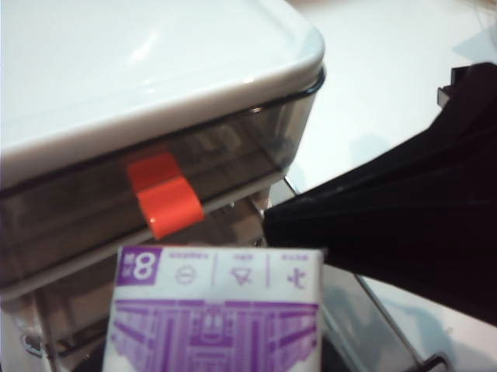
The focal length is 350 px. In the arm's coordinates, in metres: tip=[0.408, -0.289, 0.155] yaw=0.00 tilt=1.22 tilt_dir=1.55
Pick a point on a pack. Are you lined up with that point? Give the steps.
Pack: at (213, 311)
Where the gripper would land, going straight down: (220, 327)
Offset right in the image ≈ -0.001 m
Offset up in the image ≈ -0.004 m
Image right, in the arm's axes = (cos(yaw), sin(yaw)) = (cos(0.00), sin(0.00)) = (1.000, 0.000)
Image up, in the arm's axes = (-sin(yaw), cos(yaw)) = (0.000, 1.000)
Move = offset right × image right + offset up × image up = -0.001 × (1.000, 0.000) + (-0.004) × (0.000, 1.000) = (-0.001, -0.004) m
Target = tip + move = (0.408, -0.289) + (-0.001, -0.004) = (0.407, -0.293) m
Distance to move = √((-0.001)² + (-0.004)²) = 0.004 m
Lined up (within 0.02 m)? 0.004 < 0.02, so yes
